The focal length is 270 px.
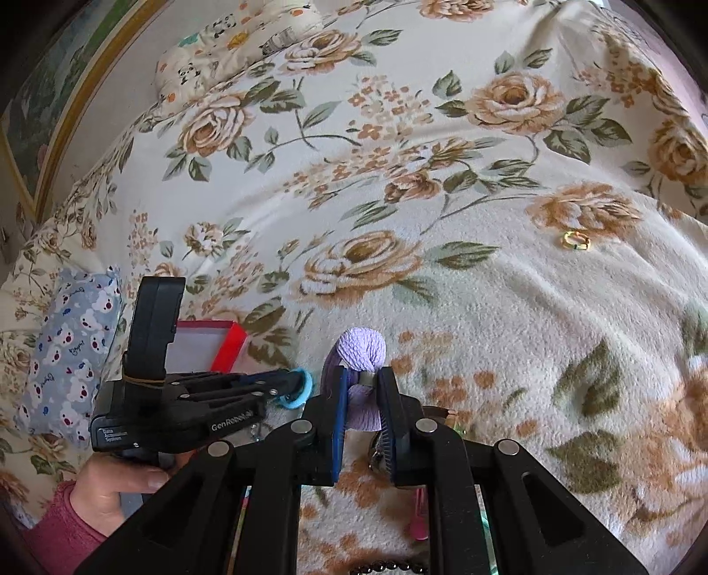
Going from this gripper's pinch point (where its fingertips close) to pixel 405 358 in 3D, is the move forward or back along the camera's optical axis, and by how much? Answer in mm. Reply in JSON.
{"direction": "forward", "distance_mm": 74}

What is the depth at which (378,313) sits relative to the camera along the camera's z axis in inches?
9.57

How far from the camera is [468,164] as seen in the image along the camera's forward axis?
1.132 feet

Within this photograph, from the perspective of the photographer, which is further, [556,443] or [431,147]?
[431,147]

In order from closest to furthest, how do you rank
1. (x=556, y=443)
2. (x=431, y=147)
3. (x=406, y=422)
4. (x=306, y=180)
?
(x=406, y=422) < (x=556, y=443) < (x=431, y=147) < (x=306, y=180)

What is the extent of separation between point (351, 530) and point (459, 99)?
1.875 feet

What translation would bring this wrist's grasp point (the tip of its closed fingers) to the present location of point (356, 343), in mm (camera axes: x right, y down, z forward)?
(-2, -18, -4)

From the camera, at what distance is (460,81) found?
33.6 cm

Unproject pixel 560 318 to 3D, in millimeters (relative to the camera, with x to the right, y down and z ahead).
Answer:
(147, 11, 159)

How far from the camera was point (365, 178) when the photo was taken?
0.42 metres

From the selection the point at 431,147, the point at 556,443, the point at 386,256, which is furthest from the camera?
the point at 431,147

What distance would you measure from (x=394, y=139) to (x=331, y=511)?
1.645 ft

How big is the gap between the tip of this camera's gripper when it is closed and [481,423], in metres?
0.09

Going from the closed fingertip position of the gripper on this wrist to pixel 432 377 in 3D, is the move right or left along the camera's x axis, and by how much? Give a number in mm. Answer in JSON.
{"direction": "right", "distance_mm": 51}

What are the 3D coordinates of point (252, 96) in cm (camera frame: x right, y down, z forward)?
(-20.7, -40.1, 38.5)

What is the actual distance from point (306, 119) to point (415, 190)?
9.92 inches

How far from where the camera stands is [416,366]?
0.20 meters

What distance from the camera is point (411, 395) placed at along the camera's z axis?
182 mm

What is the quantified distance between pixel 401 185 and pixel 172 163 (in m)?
0.49

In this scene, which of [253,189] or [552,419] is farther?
[253,189]

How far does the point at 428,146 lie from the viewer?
395mm

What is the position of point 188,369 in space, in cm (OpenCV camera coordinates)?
(-23.5, 9.1, 31.5)

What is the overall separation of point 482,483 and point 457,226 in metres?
0.26

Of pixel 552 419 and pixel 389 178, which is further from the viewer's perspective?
pixel 389 178

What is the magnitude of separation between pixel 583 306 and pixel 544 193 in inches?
6.95

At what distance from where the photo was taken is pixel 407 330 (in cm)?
21.8

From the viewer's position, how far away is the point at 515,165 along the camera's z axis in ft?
1.01
